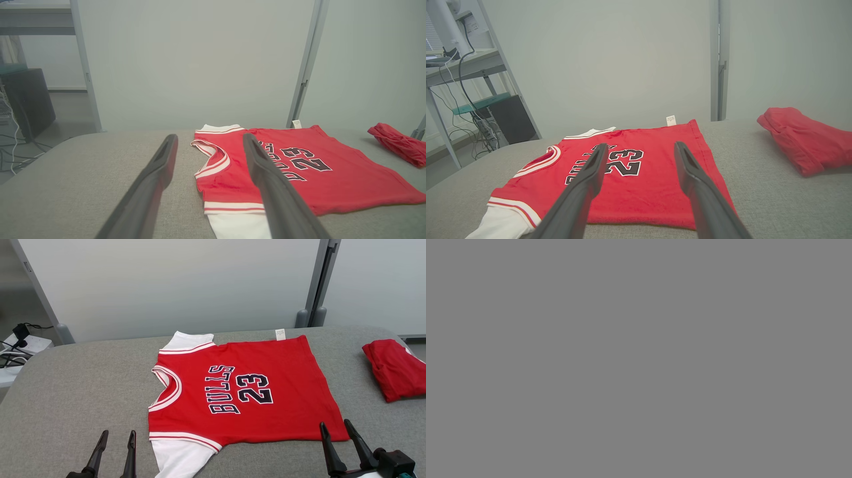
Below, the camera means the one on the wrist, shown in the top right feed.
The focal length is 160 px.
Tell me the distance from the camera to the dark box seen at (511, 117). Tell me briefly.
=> Somewhere near 1.53 m.
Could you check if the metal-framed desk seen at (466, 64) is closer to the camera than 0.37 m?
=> no
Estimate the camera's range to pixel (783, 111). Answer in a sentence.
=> I'd estimate 0.32 m.
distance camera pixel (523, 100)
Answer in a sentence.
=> Pixel (523, 100) sits about 0.87 m away.
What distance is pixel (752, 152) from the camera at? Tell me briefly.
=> 0.31 m.
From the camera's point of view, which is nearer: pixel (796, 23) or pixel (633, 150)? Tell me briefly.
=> Pixel (633, 150), it seems.
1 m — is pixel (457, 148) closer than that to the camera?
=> no
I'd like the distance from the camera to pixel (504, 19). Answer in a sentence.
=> Its depth is about 0.70 m.
